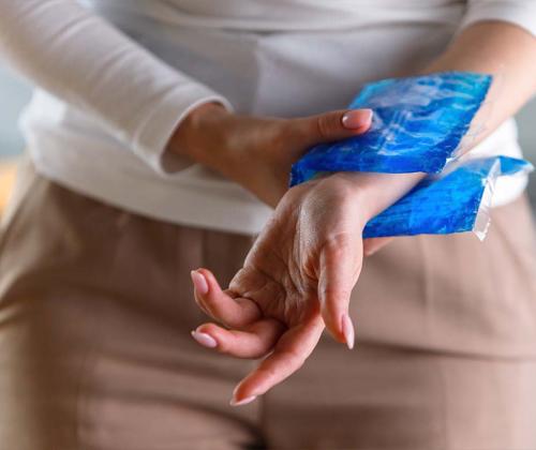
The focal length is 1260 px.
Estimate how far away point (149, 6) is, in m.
0.980
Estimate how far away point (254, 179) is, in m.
0.884
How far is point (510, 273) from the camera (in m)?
1.007
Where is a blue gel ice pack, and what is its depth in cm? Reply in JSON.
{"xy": [404, 125], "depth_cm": 82.1}
